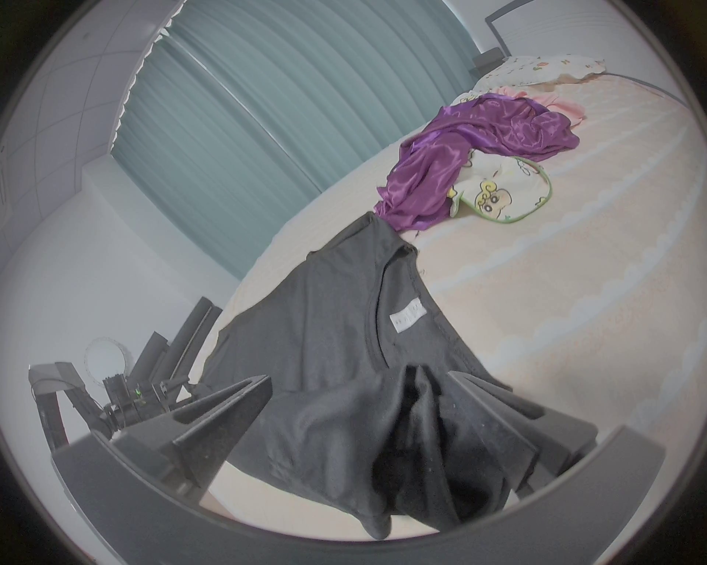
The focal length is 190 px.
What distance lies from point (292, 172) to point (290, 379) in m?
1.642

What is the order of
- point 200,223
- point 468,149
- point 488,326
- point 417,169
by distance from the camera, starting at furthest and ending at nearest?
1. point 200,223
2. point 417,169
3. point 468,149
4. point 488,326

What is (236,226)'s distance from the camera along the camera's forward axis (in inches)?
70.34

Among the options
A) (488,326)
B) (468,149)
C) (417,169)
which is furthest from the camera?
(417,169)

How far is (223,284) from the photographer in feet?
6.810

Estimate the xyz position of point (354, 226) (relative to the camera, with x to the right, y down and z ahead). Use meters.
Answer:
(0.004, -0.101, 0.338)

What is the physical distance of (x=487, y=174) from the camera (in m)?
0.165

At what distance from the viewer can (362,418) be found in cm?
11.2

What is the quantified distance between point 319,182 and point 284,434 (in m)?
1.659

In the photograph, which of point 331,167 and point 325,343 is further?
point 331,167

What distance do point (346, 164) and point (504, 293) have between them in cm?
156.0

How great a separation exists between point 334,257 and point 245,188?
5.686ft

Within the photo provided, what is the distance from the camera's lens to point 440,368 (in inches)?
4.41

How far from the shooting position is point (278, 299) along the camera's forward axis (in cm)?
36.8

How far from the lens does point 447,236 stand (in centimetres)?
19.6

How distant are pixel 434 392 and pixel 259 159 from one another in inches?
72.52

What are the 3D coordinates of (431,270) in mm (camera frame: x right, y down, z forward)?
(78, -12, 181)

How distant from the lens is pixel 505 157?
15.9 cm

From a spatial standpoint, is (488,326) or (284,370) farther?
(284,370)

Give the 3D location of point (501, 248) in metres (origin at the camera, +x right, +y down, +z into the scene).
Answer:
(0.132, -0.030, 0.142)

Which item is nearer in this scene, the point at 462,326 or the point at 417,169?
the point at 462,326

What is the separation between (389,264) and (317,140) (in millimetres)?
1501

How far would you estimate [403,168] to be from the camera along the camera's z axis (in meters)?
0.216
